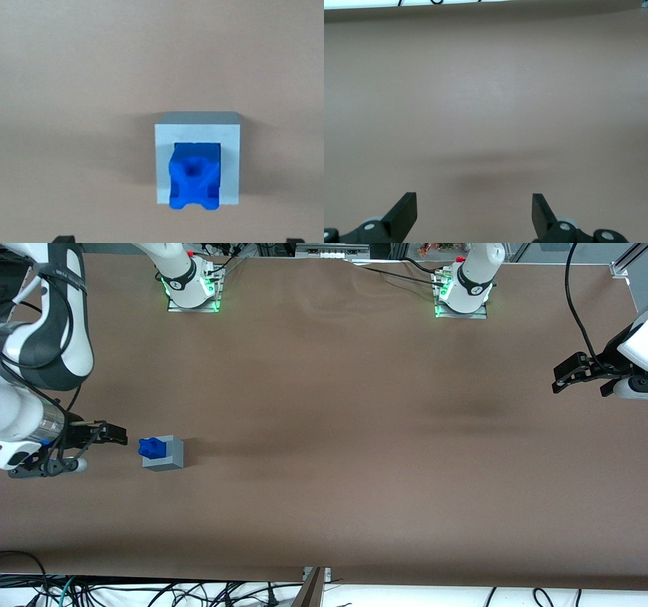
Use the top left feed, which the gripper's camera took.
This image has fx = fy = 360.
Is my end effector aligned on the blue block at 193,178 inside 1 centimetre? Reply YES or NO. NO
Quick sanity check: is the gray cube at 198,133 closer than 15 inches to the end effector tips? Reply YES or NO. YES
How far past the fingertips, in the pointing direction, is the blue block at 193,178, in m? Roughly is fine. 0.16 metres
